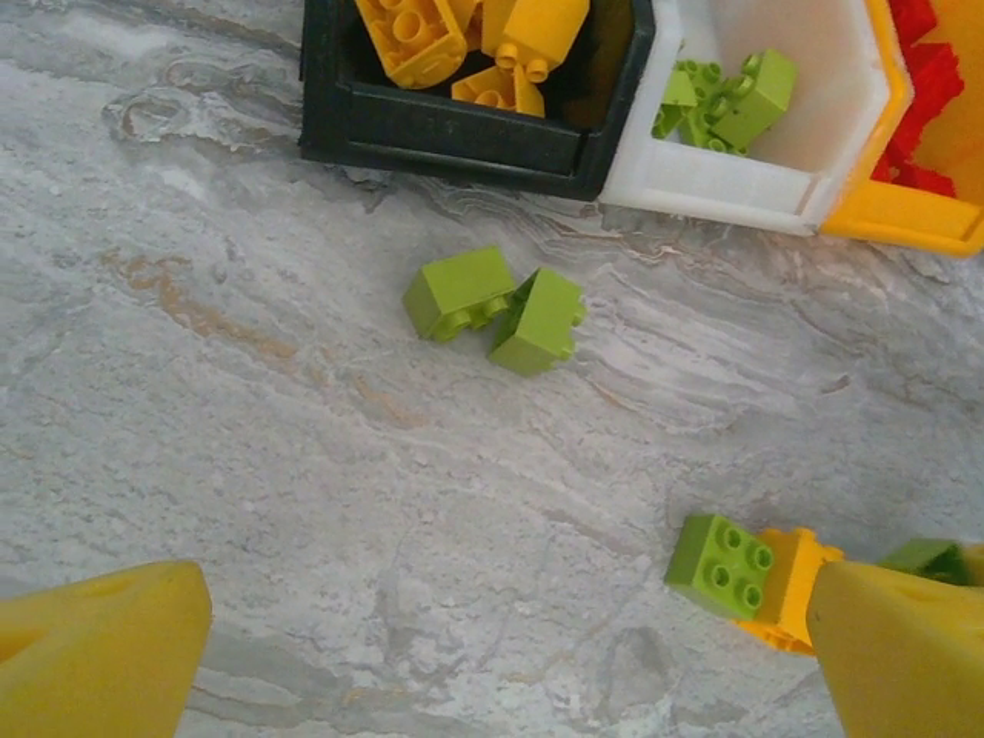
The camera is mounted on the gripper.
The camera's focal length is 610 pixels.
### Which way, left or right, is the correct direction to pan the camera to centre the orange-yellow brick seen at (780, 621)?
right

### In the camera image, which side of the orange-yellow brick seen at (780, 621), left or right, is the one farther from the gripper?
right

